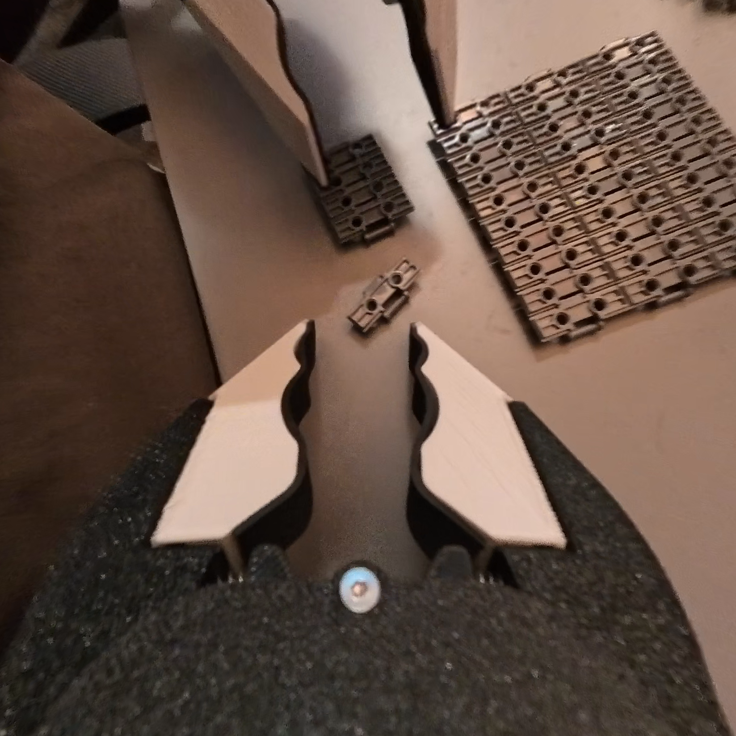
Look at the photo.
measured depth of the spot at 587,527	6.5 centimeters
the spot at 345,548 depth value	14.6 centimeters
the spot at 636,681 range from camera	4.4 centimeters
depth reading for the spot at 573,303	14.8 centimeters
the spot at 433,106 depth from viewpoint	13.4 centimeters
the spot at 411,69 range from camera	18.6 centimeters
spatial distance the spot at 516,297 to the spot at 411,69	13.6 centimeters
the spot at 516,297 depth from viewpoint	15.8 centimeters
